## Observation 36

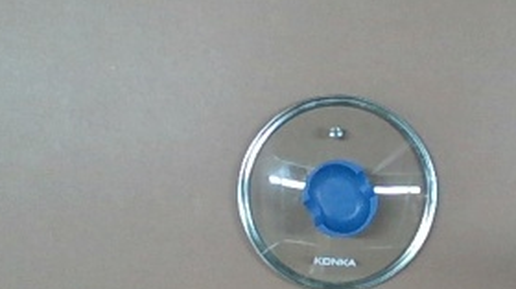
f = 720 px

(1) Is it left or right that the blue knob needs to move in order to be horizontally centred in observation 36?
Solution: Left.
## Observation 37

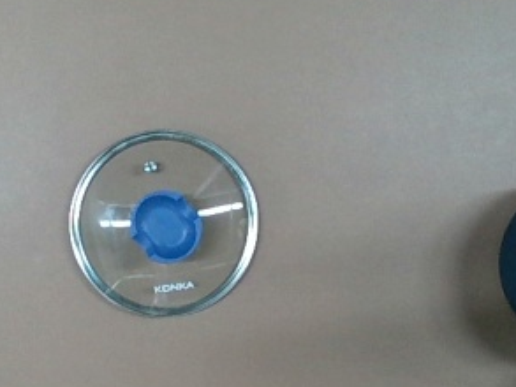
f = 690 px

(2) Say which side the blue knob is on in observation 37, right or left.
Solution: Left.
